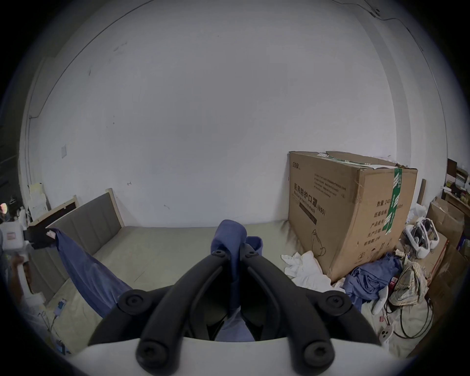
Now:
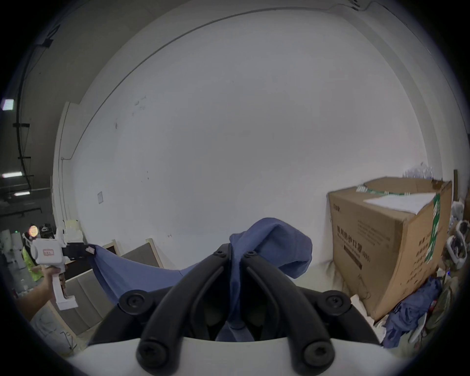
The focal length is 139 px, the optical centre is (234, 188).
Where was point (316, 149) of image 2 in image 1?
[284, 110]
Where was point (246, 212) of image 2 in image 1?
[207, 159]
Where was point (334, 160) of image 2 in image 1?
[300, 124]
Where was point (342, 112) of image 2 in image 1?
[318, 85]
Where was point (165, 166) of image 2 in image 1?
[132, 110]
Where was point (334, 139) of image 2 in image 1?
[304, 106]
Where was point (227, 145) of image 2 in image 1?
[198, 92]
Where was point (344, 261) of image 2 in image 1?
[298, 219]
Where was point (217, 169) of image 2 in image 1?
[183, 114]
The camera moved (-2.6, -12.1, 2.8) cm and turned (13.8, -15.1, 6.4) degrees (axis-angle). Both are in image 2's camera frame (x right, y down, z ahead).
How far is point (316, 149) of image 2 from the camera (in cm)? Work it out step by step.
Match in image 1: (284, 110)
Lens distortion: too large to triangulate
Depth ≈ 75.6 cm
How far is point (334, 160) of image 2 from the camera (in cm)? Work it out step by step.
Match in image 1: (300, 124)
Lens distortion: too large to triangulate
Depth ≈ 73.0 cm
